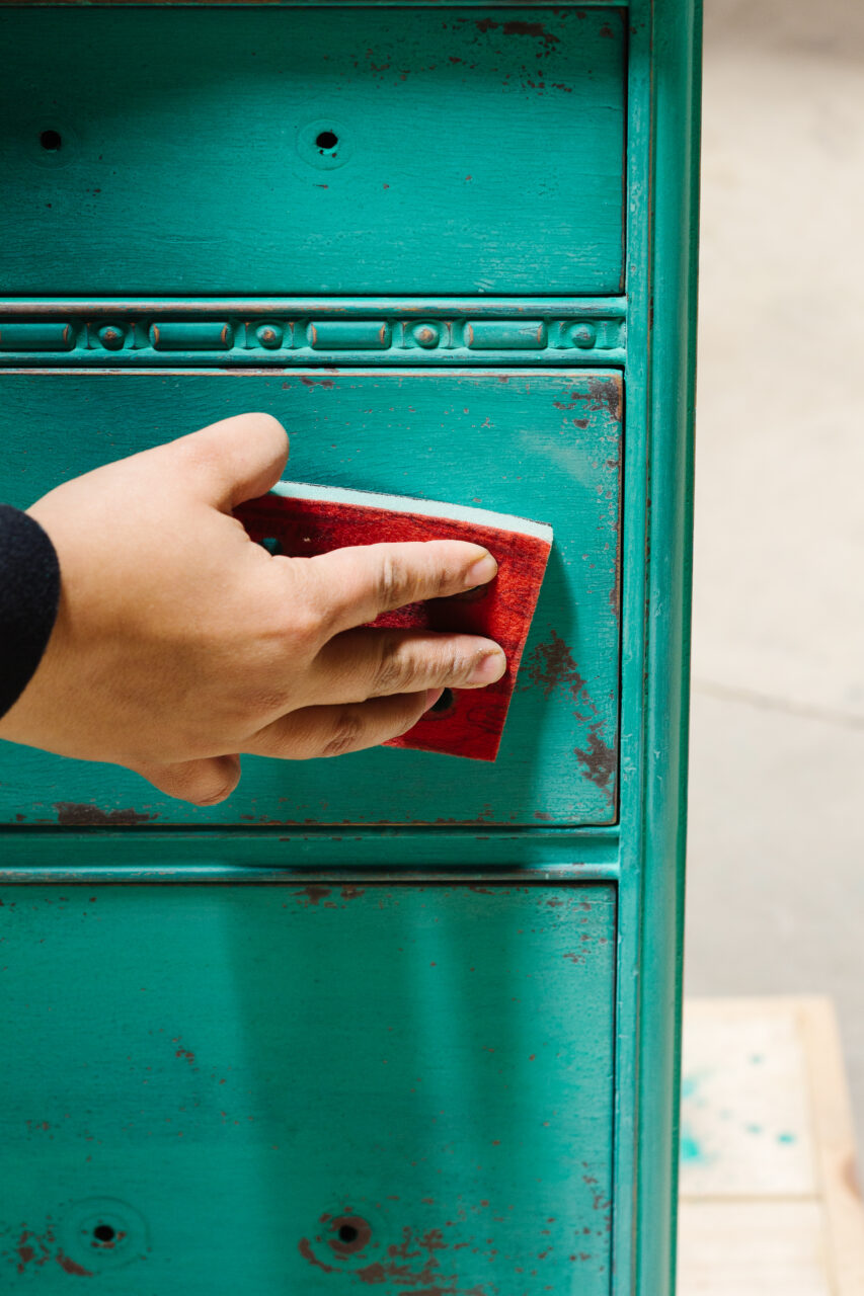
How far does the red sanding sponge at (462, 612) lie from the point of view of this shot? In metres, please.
0.539 metres
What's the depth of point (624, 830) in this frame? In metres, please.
0.573 metres
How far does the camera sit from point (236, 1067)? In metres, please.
0.595 metres
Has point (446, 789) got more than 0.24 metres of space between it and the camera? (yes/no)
Yes
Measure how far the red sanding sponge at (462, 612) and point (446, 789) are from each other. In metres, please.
0.079 metres
